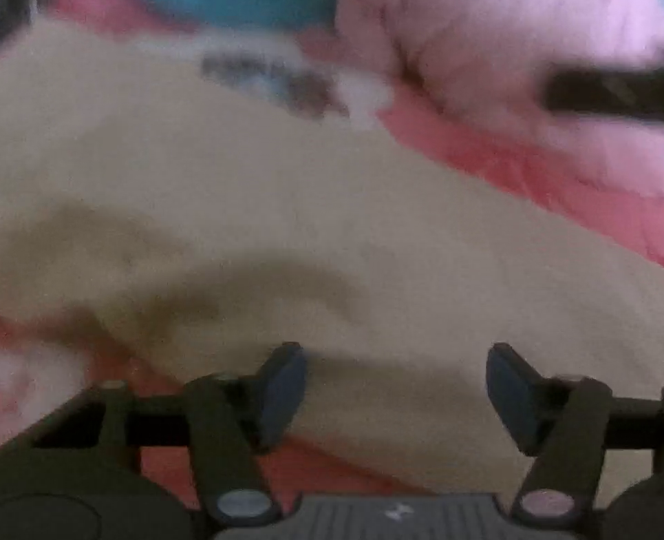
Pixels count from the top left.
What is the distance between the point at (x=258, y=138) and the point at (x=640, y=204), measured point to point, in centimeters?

38 cm

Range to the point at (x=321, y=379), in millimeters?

189 mm

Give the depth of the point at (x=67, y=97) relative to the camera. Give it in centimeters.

25 cm

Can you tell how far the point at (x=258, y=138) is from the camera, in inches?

11 in

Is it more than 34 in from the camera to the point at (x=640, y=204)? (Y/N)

N

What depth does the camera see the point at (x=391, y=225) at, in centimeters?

27 cm

